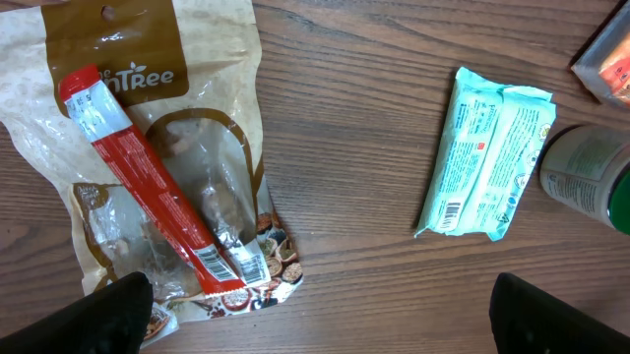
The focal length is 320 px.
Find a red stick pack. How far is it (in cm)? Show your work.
Location: (148, 197)
Edges: (70, 75), (227, 291)
Apparent size = √((227 − 70)² + (291 − 75)²) = 267 px
Actual size ≈ 15.8 cm
Depth = focal length × actual size ÷ apparent size = 320 × 15.8 ÷ 267 = 18.9 cm
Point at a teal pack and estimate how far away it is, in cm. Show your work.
Location: (488, 152)
Edges: (470, 232), (508, 84)
Apparent size = √((508 − 470)² + (232 − 84)²) = 153 px
Actual size ≈ 11.7 cm
Depth = focal length × actual size ÷ apparent size = 320 × 11.7 ÷ 153 = 24.5 cm
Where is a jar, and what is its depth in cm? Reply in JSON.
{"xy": [591, 172], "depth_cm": 22.5}
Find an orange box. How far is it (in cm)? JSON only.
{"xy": [609, 59], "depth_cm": 21.6}
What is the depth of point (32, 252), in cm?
22.4
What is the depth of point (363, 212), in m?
0.258
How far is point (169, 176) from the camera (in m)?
0.183
